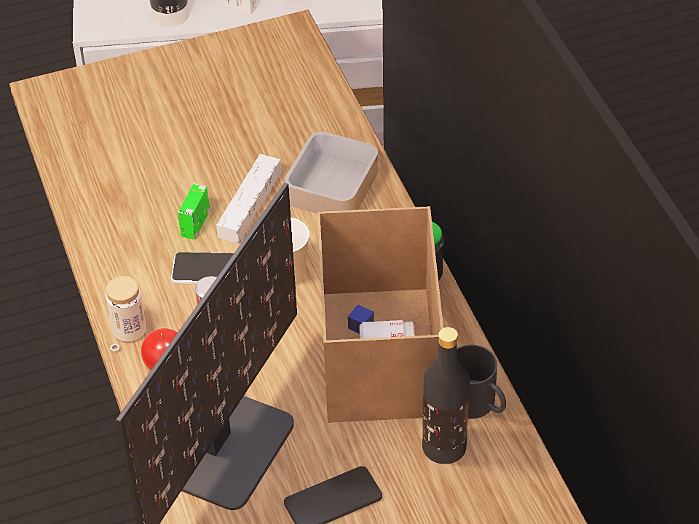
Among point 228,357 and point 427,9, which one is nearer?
point 228,357

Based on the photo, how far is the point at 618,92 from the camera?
15.010 ft

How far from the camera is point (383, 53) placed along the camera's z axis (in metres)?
3.949

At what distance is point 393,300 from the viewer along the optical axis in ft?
10.468

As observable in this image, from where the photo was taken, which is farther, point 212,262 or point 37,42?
point 37,42

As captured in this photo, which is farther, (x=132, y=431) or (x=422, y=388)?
(x=422, y=388)

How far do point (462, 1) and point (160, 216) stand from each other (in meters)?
0.716

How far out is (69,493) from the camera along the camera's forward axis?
3747 millimetres

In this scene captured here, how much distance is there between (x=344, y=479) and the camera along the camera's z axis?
2918 millimetres

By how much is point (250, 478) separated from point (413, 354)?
0.350m

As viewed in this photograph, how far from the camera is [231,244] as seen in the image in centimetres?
330.0

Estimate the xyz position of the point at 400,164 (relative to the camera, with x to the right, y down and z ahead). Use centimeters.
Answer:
(12.1, -22.9, 406.6)

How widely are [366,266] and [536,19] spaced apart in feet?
1.807

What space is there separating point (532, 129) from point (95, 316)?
872mm

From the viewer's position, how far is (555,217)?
3.133m

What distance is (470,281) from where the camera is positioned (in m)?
3.775

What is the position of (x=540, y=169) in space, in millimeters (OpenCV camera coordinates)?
(348, -169, 3141)

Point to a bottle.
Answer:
(445, 403)

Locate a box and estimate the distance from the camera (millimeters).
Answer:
(249,199), 3326 millimeters
